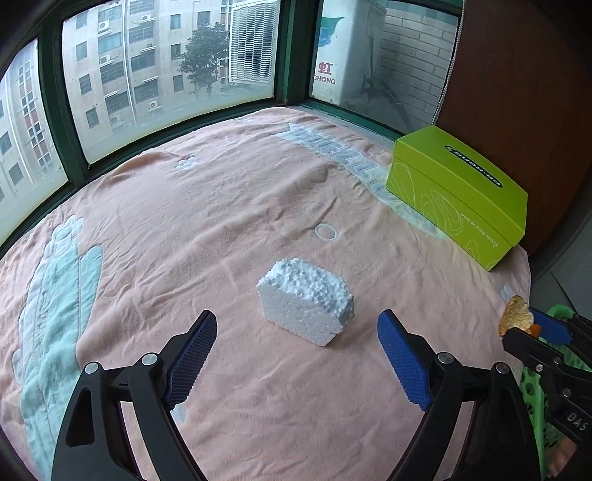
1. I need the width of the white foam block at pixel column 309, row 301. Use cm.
6.2 centimeters
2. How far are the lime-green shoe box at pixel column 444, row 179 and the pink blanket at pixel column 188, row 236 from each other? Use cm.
31.8 centimeters
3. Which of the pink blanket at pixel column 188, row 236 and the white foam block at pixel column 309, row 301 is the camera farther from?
the pink blanket
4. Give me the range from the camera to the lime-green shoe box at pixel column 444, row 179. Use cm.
23.1 centimeters
